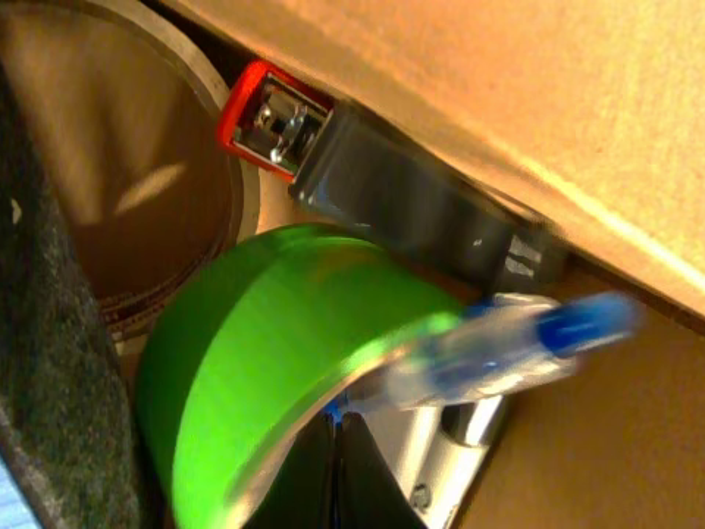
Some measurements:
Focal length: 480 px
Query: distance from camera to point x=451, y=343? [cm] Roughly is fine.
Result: Its depth is about 9 cm.
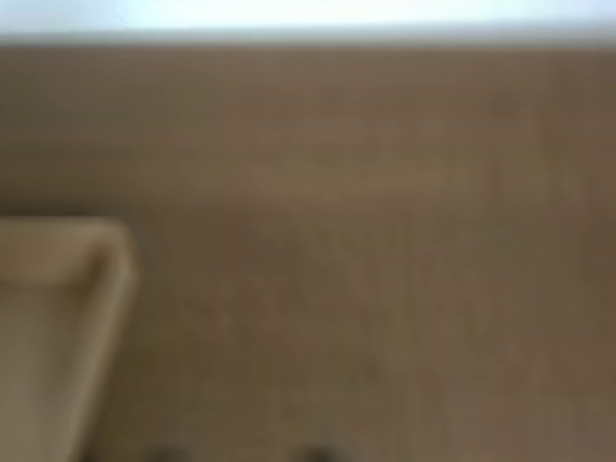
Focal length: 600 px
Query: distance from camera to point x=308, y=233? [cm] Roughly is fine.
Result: Its depth is about 40 cm.
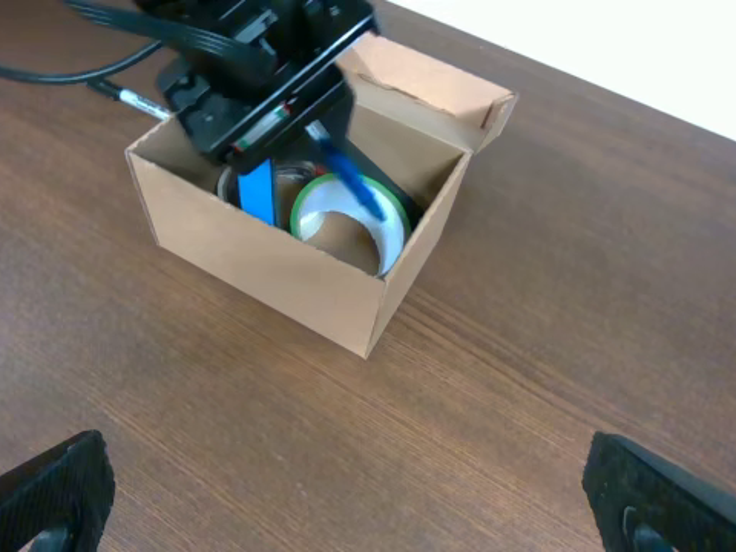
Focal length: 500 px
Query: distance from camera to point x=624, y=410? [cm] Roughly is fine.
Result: Its depth is about 37 cm.
